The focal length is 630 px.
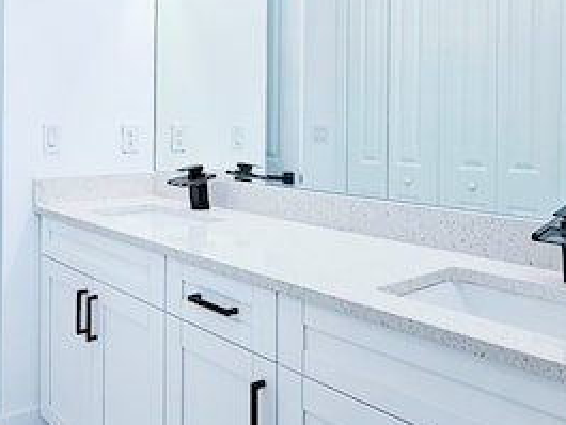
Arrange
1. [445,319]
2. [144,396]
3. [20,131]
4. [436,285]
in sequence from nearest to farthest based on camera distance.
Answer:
[445,319] < [436,285] < [144,396] < [20,131]

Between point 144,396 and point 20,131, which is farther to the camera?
point 20,131

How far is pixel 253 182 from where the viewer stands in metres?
2.25

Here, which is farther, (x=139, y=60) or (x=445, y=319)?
(x=139, y=60)

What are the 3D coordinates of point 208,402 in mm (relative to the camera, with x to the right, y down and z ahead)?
(-189, 437, 1557)

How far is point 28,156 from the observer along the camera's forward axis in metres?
2.17

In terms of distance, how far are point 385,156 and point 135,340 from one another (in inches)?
34.2

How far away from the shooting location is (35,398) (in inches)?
90.7

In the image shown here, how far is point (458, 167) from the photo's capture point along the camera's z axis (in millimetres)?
1714

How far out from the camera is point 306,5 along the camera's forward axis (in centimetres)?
203

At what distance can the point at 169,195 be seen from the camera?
2.52 meters

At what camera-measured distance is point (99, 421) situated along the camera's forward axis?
6.43 feet

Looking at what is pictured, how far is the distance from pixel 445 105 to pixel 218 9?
1.02 meters

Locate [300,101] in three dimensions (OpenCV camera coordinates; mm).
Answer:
(48, -370, 2090)

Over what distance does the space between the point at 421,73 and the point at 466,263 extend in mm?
520

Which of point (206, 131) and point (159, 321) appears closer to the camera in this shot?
point (159, 321)

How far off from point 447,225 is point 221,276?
0.60m

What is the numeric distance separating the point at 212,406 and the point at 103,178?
45.2 inches

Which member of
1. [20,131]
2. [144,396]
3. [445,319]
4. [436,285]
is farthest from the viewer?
[20,131]

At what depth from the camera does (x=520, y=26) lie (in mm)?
1562

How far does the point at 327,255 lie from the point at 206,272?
0.97ft

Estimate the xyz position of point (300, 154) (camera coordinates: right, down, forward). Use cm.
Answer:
(4, -20, 211)

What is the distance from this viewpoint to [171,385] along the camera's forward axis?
1663 mm
